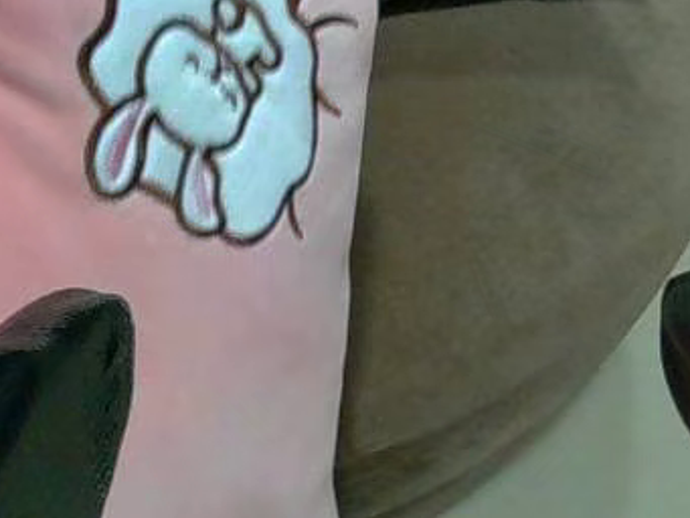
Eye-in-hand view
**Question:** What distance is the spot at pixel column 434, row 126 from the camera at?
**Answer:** about 0.473 m

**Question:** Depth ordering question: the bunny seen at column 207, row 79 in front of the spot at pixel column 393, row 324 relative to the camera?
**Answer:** yes

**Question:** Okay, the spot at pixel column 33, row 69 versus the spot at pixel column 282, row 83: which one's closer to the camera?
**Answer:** the spot at pixel column 33, row 69

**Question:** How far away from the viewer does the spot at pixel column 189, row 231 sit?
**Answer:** about 0.243 m

